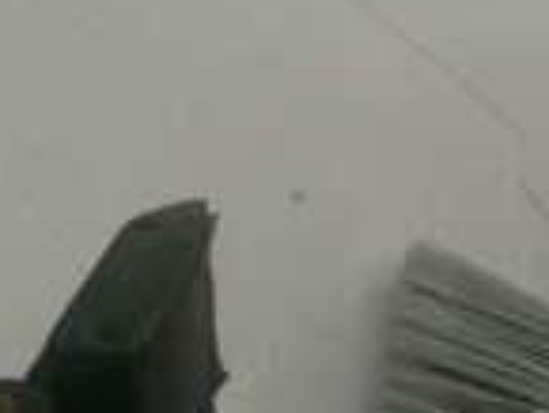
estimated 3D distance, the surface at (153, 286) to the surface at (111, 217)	10.1 centimeters
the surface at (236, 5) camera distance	21.0 centimeters
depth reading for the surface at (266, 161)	18.3 centimeters
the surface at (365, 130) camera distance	18.5 centimeters
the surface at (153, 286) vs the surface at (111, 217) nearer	The surface at (153, 286)
